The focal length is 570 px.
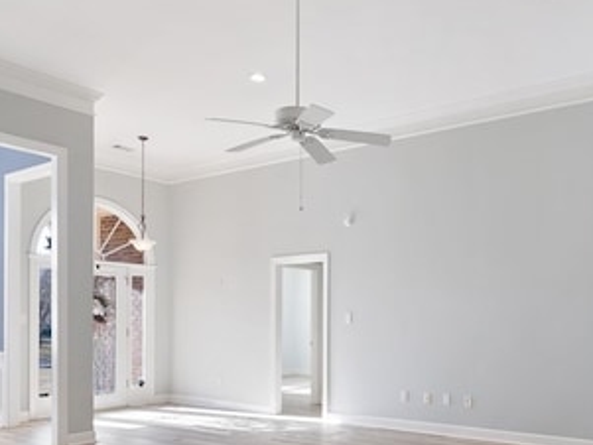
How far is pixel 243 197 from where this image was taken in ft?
27.4

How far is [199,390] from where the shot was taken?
8503mm

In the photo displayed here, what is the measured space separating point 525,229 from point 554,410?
5.88 feet

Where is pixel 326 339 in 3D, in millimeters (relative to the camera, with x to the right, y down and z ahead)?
(387, 1460, 7015)

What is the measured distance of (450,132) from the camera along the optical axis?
6.19 metres

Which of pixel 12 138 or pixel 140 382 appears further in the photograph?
pixel 140 382

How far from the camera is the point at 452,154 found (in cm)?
614

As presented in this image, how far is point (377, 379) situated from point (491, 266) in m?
1.91

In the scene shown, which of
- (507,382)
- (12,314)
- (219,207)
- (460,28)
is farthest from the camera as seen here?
(219,207)

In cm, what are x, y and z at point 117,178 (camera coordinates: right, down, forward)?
(-242, -56, 875)

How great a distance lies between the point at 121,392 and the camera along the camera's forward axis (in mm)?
8504

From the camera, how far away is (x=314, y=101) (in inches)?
239

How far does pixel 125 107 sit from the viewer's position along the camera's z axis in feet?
21.7

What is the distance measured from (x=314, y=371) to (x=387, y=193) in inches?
141

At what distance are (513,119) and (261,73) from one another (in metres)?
2.49

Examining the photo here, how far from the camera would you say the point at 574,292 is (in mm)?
4999

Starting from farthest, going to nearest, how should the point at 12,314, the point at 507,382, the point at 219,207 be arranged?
the point at 219,207
the point at 12,314
the point at 507,382

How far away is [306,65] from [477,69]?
1515 mm

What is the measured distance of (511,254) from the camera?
18.0ft

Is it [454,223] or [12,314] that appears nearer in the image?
[454,223]

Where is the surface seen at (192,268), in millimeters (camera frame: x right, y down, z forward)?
(-1490, 730, 8913)

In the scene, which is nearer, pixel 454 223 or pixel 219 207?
pixel 454 223

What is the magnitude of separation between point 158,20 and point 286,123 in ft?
5.14
